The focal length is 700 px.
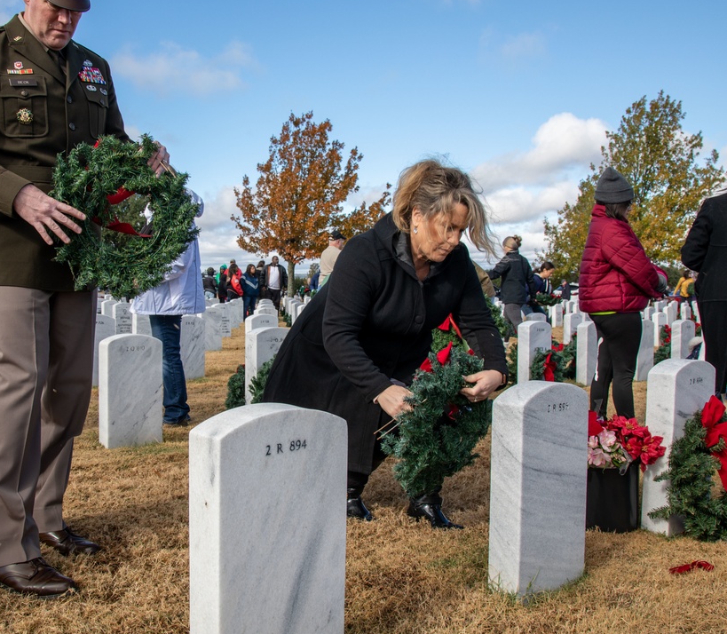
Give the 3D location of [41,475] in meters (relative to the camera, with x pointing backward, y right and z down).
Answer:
(-3.26, -1.50, 0.74)

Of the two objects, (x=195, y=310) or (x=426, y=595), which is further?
(x=195, y=310)

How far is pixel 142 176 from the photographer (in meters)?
3.05

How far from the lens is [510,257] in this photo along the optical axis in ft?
39.0

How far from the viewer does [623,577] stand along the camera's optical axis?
129 inches

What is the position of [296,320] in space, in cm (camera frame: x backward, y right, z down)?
(-389, -37, 2)

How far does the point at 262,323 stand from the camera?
376 inches

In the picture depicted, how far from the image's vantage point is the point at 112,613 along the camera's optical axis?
2.75m

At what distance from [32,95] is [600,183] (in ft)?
13.0

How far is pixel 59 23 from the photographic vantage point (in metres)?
2.92

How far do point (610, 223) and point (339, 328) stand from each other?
2.87m

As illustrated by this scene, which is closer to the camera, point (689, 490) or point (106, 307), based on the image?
point (689, 490)

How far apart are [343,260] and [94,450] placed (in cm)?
317

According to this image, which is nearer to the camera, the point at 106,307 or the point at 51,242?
the point at 51,242

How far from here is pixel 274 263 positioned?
73.1 feet

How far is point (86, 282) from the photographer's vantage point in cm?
289

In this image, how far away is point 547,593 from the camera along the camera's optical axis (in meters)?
3.08

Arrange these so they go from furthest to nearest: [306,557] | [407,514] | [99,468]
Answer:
[99,468]
[407,514]
[306,557]

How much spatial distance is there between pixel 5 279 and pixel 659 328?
44.7 ft

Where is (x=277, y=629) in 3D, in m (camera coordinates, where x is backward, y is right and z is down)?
(-2.19, -0.27, 0.97)

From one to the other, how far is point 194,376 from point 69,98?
7369 mm

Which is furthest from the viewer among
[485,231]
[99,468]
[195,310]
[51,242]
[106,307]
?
[106,307]

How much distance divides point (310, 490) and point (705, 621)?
1763 mm
